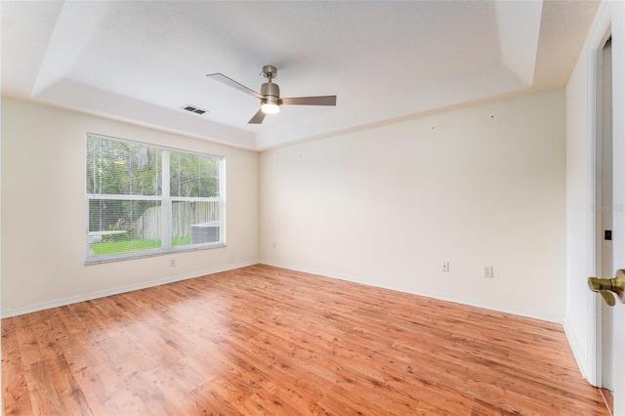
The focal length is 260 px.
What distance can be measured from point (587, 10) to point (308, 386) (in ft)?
9.72

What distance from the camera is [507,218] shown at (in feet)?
9.52

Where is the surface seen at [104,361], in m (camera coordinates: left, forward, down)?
(1.60, 2.03, 1.19)

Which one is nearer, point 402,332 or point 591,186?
point 591,186

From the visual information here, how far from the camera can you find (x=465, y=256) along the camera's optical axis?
10.3 ft

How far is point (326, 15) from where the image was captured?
1979 millimetres

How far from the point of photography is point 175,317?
9.26 ft

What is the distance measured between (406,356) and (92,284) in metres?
3.84

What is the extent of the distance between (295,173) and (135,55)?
2.88m

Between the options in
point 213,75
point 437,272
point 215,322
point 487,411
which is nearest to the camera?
point 487,411

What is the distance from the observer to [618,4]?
663 mm

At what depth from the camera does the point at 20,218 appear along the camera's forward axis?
293 centimetres

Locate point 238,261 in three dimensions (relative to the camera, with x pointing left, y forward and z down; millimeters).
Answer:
(1447, 5164, 1044)

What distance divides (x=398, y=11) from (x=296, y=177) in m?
3.21

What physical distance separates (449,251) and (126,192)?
446 cm

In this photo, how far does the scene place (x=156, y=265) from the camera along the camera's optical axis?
404 cm

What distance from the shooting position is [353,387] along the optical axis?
1731mm

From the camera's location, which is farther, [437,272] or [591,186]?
[437,272]

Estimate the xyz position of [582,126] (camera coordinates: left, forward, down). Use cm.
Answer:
(-204, 199, -62)

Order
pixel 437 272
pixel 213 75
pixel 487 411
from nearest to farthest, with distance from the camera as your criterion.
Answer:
1. pixel 487 411
2. pixel 213 75
3. pixel 437 272

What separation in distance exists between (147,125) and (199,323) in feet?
9.46

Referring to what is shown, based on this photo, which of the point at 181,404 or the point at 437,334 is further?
the point at 437,334

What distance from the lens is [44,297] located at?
3.06m
